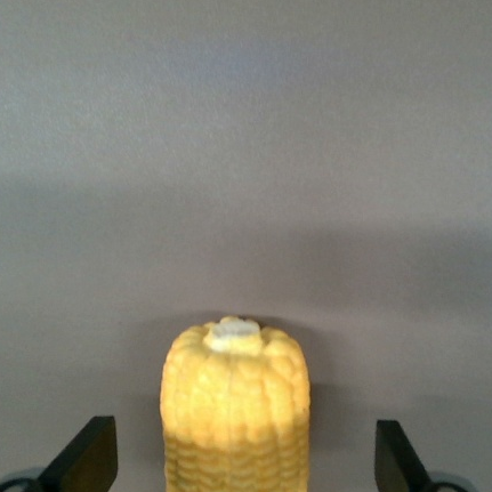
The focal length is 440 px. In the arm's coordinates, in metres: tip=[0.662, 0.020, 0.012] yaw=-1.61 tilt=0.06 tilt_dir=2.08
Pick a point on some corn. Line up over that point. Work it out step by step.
Corn: at (234, 397)
Where the gripper would land: (250, 429)
Offset right in the image ~ -0.001 m
Offset up in the image ~ 0.026 m
Image right, in the arm's axes = (cos(yaw), sin(yaw)) = (cos(-1.61), sin(-1.61)) = (-0.039, -0.999)
Image up, in the arm's axes = (-sin(yaw), cos(yaw)) = (0.999, -0.039)
Move = offset right * image right + offset up * image up = -0.001 * (-0.039, -0.999) + 0.026 * (0.999, -0.039) = (0.026, 0.000) m
Goal = tip + move = (0.662, 0.020) + (0.026, 0.000) = (0.688, 0.020) m
Length of the move = sqrt(0.026**2 + 0.000**2) = 0.026 m
Lined up already (within 0.02 m)? 0.026 >= 0.02, so no
